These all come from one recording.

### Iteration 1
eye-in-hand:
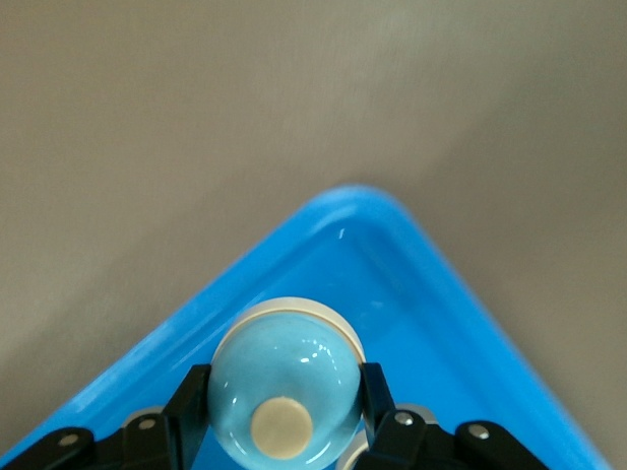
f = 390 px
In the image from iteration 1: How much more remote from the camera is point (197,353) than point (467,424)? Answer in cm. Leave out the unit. 11.3
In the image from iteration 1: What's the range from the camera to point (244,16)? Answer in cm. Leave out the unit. 22.0

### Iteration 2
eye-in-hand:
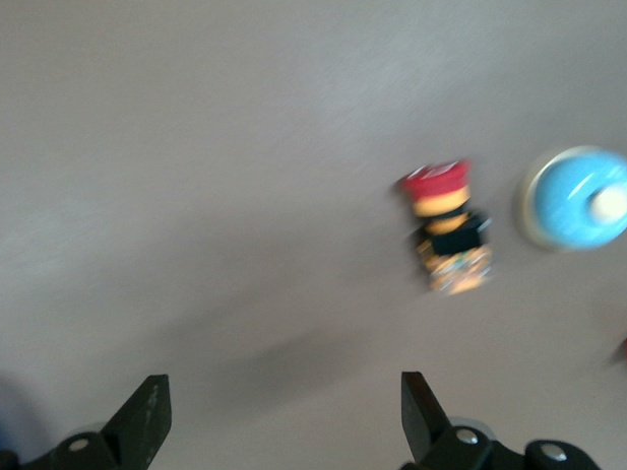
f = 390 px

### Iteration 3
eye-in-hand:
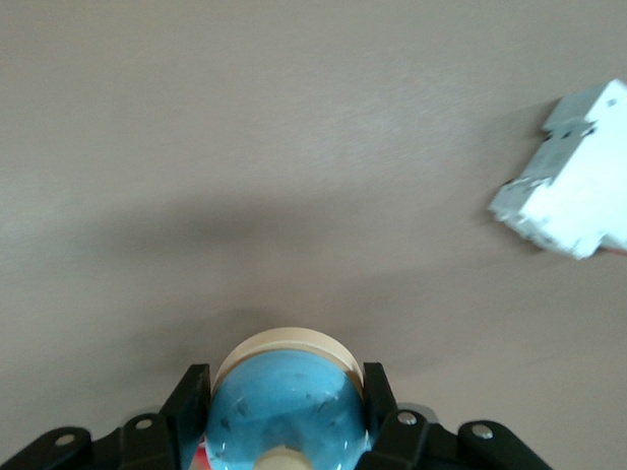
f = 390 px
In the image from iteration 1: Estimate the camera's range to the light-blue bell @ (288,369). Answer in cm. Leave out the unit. 12.6
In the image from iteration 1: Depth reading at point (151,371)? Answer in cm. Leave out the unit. 19.9
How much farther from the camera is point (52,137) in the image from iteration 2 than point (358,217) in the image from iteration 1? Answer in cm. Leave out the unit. 4.0
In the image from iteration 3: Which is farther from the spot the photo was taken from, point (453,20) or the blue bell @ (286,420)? point (453,20)
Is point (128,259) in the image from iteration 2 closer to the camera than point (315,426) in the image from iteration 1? No.
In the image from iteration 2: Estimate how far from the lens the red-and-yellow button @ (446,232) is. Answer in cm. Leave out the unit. 23.8
